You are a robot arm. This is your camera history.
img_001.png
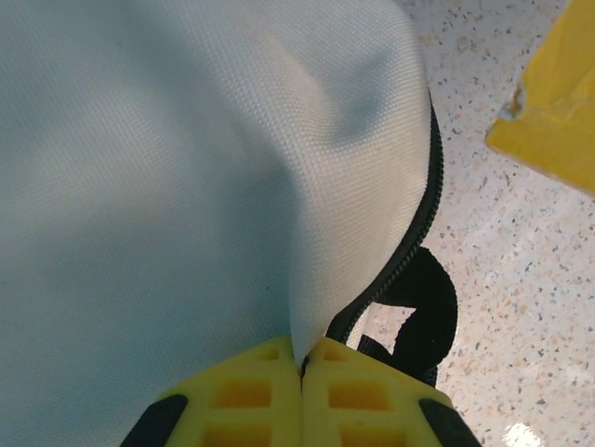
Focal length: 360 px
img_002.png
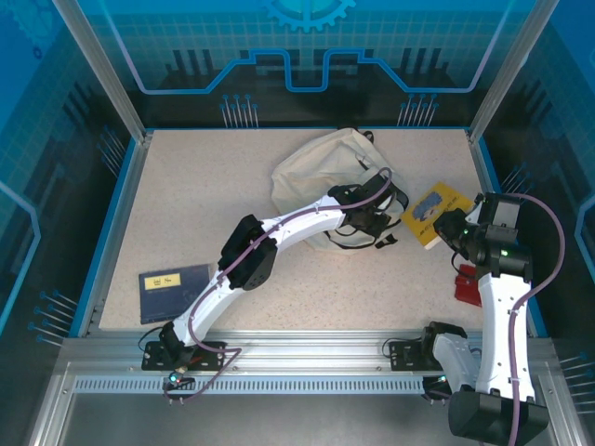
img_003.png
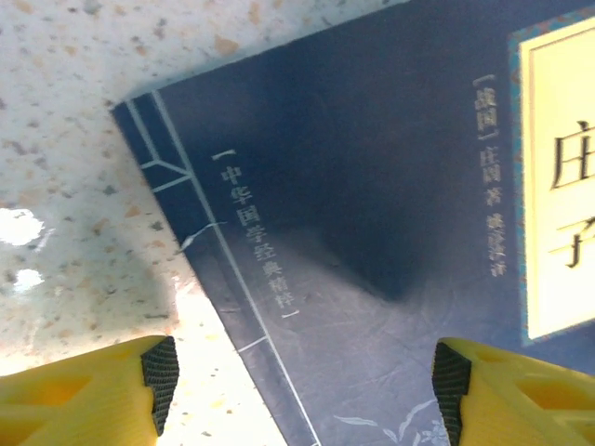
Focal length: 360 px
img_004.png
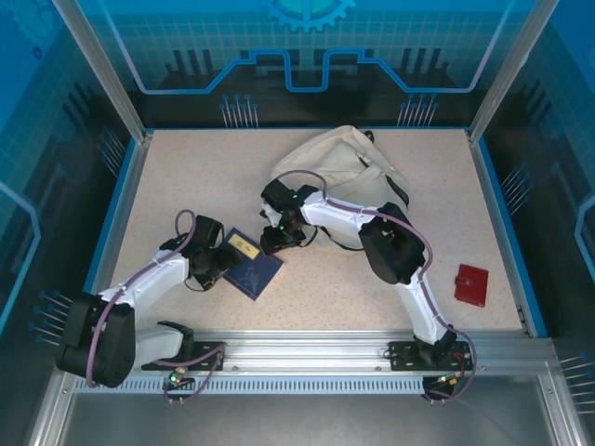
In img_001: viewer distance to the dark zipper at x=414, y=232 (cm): 9.7
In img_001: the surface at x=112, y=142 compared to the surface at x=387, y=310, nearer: surface at x=112, y=142
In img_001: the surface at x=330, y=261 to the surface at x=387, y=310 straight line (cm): 8.4
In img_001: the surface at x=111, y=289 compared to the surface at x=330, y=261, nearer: surface at x=330, y=261
